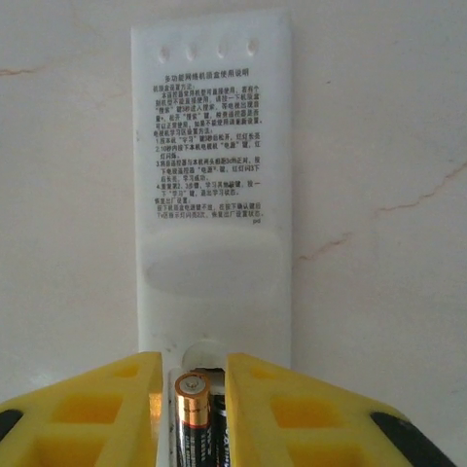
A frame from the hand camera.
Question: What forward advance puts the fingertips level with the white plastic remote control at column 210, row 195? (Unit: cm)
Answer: 3.6 centimeters

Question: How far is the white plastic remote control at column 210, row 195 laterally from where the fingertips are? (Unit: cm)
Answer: right by 0.5 centimeters

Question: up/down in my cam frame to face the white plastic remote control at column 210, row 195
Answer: up

